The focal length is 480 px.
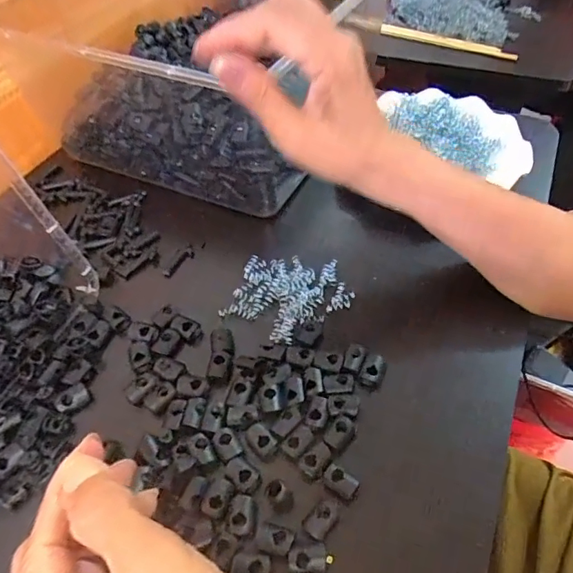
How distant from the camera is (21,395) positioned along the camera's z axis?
0.340 m

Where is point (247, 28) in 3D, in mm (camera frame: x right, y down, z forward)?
(-20, -137, 252)

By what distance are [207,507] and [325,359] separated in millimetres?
115

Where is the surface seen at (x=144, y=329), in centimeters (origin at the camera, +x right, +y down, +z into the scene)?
(-10.2, 3.0, 36.6)

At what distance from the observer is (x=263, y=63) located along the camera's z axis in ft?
0.859

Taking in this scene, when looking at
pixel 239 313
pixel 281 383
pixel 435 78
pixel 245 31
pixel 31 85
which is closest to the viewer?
pixel 245 31

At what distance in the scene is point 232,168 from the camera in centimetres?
40.8

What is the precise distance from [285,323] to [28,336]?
0.181 m

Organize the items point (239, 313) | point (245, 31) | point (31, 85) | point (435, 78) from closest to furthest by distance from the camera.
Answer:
point (245, 31), point (239, 313), point (31, 85), point (435, 78)

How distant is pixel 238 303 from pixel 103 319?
102 mm

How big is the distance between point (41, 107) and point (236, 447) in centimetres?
41.3

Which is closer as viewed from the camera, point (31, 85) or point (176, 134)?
point (176, 134)

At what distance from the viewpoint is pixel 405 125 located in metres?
0.473

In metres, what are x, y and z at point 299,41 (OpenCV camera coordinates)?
(0.008, -0.134, 0.255)

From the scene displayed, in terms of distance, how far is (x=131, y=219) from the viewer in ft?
1.496

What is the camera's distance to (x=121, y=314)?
0.380 m

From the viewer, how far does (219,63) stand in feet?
0.836

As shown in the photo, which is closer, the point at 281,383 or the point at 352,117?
the point at 352,117

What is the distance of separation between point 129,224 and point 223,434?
22.9 centimetres

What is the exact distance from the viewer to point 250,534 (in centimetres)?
27.4

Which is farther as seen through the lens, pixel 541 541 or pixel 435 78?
pixel 435 78

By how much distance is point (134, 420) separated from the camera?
330 mm

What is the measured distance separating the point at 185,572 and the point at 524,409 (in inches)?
24.49
